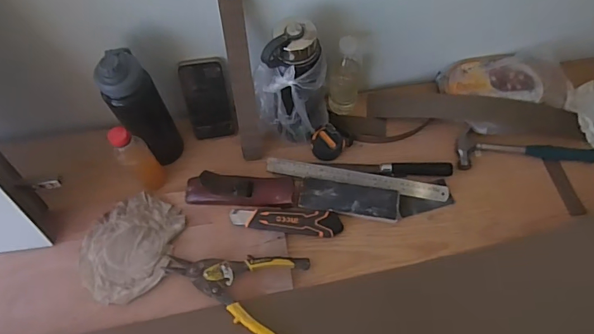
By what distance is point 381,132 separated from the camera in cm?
86.5

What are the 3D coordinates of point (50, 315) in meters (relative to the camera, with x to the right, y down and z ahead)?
(-0.400, 0.240, 0.708)

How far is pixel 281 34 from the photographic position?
2.081 ft

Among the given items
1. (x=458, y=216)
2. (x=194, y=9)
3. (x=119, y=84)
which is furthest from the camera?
(x=458, y=216)

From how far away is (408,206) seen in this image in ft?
2.611

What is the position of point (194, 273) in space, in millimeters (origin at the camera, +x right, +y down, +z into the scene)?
(-172, 177, 729)

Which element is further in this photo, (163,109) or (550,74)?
(550,74)

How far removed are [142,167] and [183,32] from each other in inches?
9.33

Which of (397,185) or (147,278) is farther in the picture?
(397,185)

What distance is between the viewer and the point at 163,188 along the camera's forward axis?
814mm

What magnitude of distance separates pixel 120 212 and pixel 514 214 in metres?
0.710

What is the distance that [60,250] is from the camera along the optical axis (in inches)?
29.88

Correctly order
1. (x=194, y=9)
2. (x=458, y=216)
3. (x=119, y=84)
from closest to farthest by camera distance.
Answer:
(x=119, y=84), (x=194, y=9), (x=458, y=216)

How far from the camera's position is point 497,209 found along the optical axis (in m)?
0.794

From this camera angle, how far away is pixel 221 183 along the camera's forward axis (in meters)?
0.774

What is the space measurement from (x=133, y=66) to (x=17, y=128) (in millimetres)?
252

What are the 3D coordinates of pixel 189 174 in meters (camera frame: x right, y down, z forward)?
(-0.208, 0.014, 0.843)

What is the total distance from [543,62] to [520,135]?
0.153 metres

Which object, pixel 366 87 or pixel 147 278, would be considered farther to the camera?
pixel 366 87

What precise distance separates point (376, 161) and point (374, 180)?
41mm

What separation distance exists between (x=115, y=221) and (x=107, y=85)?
0.260m

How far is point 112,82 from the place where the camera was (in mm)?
630

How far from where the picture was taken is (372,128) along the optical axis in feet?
2.824
